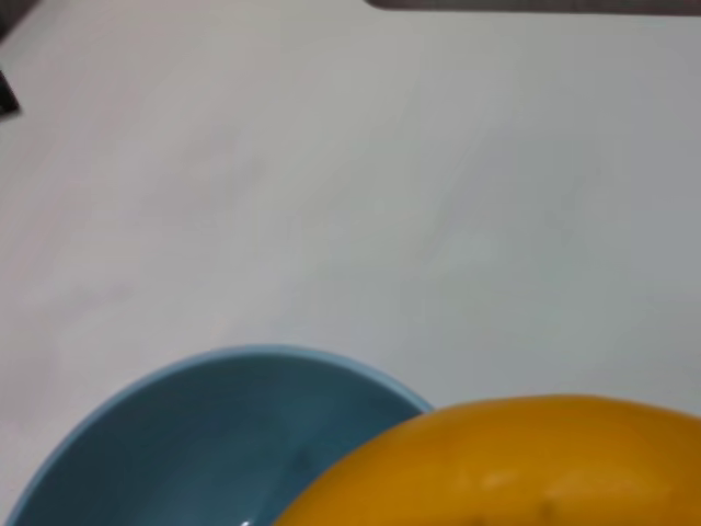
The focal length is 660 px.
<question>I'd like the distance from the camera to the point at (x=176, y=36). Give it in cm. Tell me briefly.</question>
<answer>Seen from the camera, the point at (x=176, y=36) lies at a depth of 50.2cm.</answer>
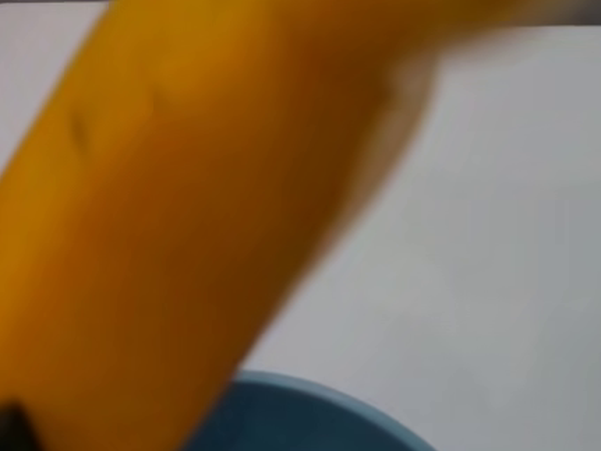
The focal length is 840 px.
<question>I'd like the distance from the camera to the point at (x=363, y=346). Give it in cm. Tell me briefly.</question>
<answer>Seen from the camera, the point at (x=363, y=346) lies at a depth of 36.4cm.</answer>
